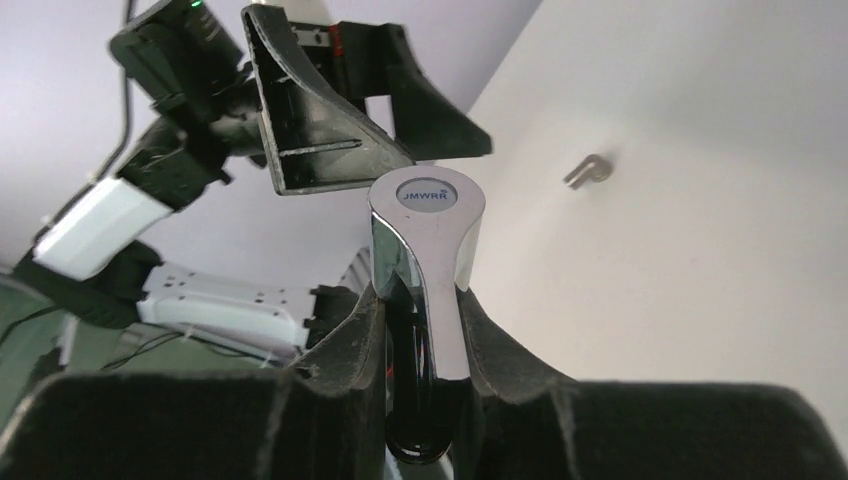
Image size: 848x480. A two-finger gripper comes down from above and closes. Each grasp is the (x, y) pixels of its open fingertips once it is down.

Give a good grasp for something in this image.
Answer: [[564, 205], [624, 152]]

